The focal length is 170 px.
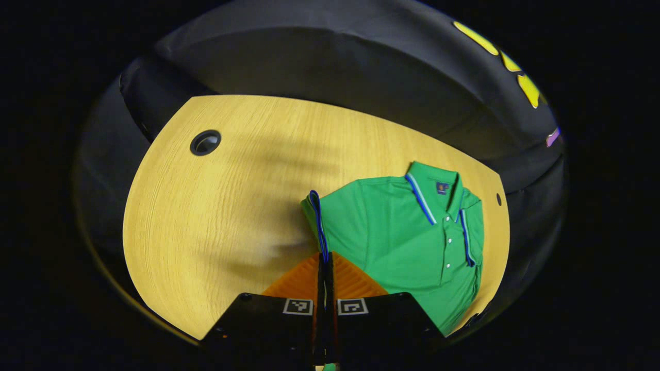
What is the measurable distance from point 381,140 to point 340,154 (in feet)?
0.303

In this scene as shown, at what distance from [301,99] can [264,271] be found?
321mm

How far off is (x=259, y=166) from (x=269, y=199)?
5.3 centimetres

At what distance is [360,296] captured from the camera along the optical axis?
7.4 centimetres

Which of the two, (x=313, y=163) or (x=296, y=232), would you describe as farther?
(x=313, y=163)

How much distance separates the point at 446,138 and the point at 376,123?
19.9 cm

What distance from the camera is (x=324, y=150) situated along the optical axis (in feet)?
0.765

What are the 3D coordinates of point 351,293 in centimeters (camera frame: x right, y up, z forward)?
(1.4, -7.0, 7.7)

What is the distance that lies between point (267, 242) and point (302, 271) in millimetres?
77

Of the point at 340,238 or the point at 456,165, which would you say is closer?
the point at 340,238

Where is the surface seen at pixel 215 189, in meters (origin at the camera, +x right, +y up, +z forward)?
(-0.144, -0.002, 0.175)

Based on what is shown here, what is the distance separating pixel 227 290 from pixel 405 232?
24.8 cm

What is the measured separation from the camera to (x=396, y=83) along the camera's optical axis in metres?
0.203

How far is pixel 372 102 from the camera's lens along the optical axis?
258 millimetres

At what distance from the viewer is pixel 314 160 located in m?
0.223

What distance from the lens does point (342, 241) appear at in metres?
0.183

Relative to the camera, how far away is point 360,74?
7.87 inches

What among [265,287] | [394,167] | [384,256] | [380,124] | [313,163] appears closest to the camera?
[265,287]

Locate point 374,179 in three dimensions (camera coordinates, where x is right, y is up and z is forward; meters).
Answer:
(0.065, 0.014, 0.228)

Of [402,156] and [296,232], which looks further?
[402,156]

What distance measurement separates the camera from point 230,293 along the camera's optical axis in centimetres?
12.7

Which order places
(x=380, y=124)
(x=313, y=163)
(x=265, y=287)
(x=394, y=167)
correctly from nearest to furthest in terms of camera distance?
(x=265, y=287) → (x=313, y=163) → (x=394, y=167) → (x=380, y=124)

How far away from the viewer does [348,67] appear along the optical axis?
0.187 metres
